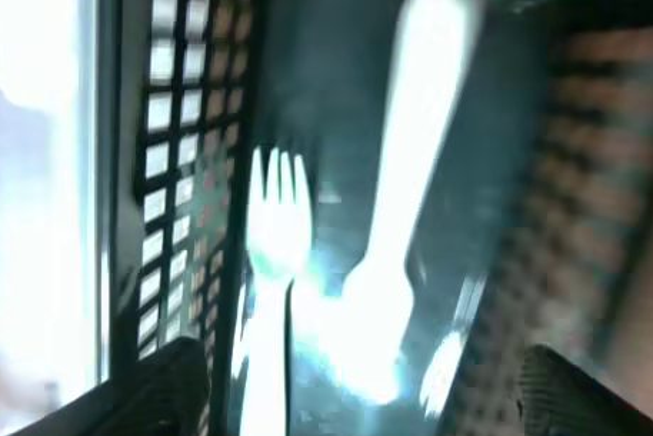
If this photo were printed on clear film and viewed from the back, would the white utensil at [439, 23] be on the left or right of the white plastic fork at [280, 205]? Return JSON.

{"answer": "left"}

If paint floods the photo upward from the bottom, does the white plastic fork at [280, 205] stay clear of it longer than the white utensil at [439, 23]? Return JSON.

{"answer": "no"}

Which way do you tap the white utensil at [439, 23], right or left in this view, to open the gap between it and the white plastic fork at [280, 205]? Return JSON.

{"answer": "right"}

